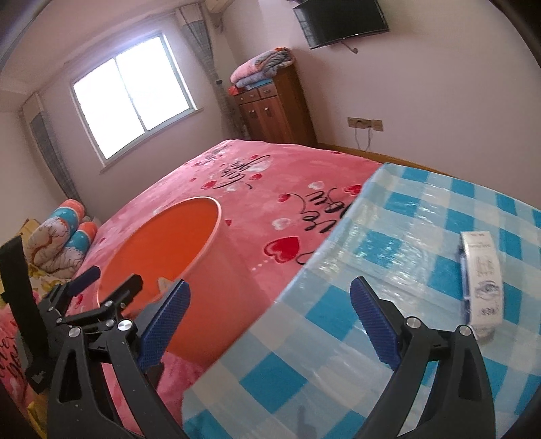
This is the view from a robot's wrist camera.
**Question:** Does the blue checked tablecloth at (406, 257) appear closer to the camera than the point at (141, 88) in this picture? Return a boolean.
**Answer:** true

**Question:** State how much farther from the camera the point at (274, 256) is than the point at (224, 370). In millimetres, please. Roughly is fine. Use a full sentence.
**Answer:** Relative to the camera, the point at (274, 256) is deeper than the point at (224, 370) by 293 mm.

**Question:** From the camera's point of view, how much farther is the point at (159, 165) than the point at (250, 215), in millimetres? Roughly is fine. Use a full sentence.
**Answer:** The point at (159, 165) is more remote from the camera than the point at (250, 215) by 1633 mm.

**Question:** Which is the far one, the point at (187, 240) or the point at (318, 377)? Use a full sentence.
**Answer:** Ranking the point at (187, 240) and the point at (318, 377) by depth, the farther comes out as the point at (187, 240).

